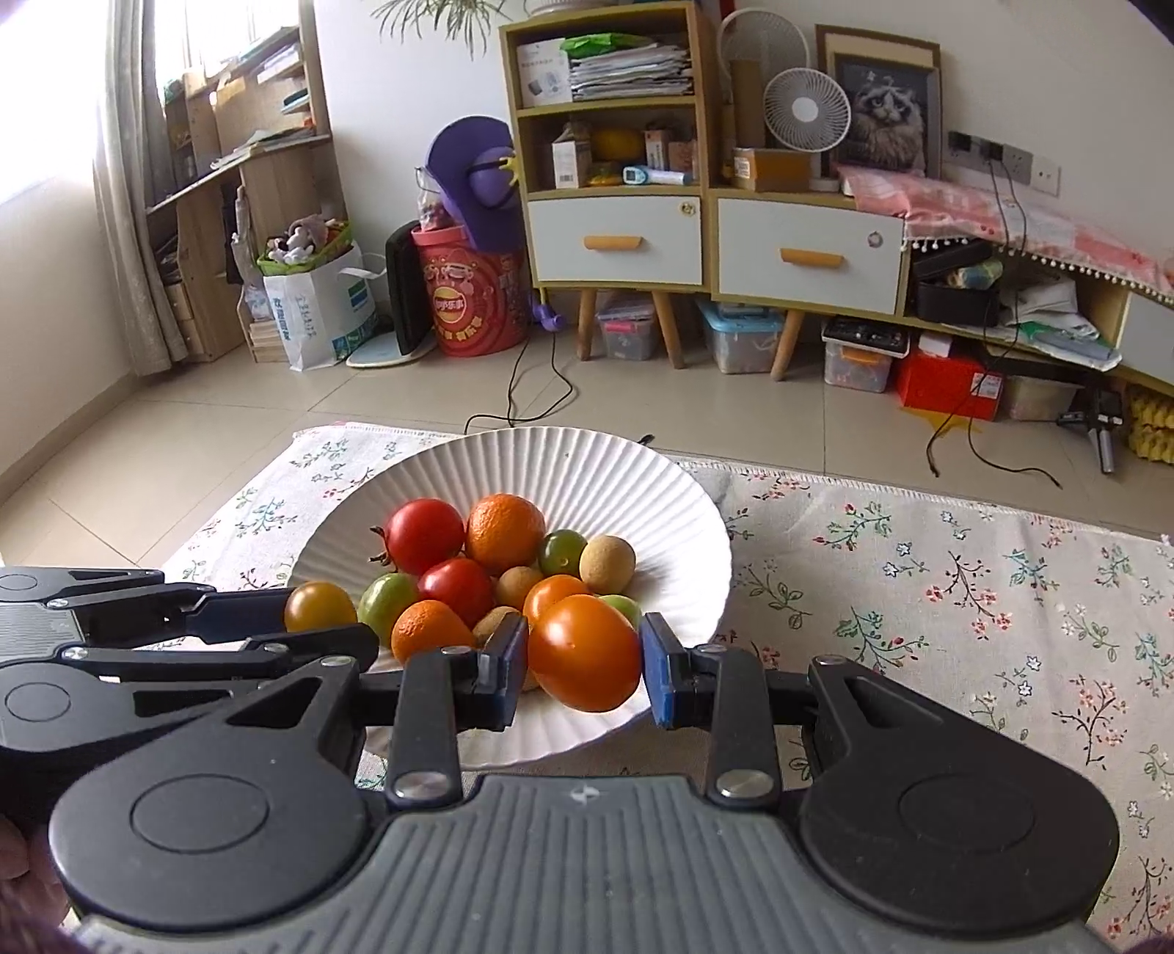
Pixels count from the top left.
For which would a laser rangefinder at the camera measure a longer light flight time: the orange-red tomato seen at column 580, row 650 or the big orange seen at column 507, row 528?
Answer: the big orange
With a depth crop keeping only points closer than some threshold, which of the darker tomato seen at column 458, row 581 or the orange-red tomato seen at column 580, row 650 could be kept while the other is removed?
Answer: the orange-red tomato
